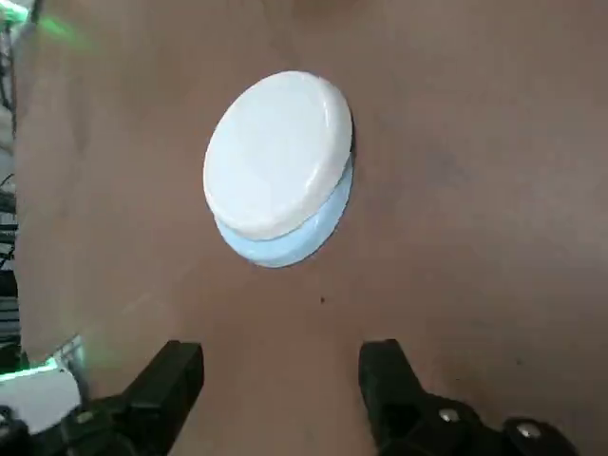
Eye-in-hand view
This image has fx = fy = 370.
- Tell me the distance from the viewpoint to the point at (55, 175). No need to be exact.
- 74cm
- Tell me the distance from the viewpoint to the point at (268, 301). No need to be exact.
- 38cm
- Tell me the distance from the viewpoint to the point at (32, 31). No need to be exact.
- 91cm
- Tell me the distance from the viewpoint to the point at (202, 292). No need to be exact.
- 44cm
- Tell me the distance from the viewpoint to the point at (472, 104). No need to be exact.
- 28cm
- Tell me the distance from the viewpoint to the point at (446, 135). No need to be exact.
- 29cm
